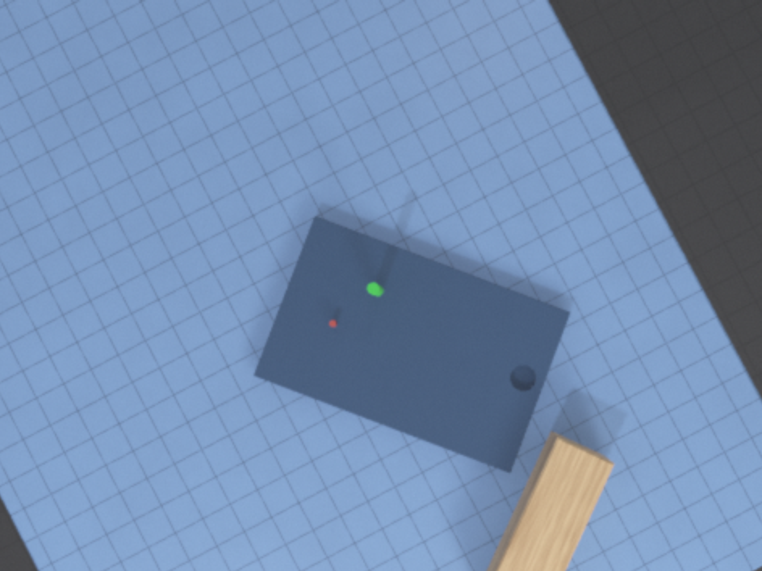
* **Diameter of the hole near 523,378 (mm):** 18 mm
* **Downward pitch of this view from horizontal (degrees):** 86°
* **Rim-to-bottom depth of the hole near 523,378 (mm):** 6 mm
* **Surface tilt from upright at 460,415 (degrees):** 90°
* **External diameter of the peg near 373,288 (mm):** 7 mm
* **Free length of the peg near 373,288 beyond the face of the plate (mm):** 51 mm
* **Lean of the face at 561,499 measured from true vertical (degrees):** 90°
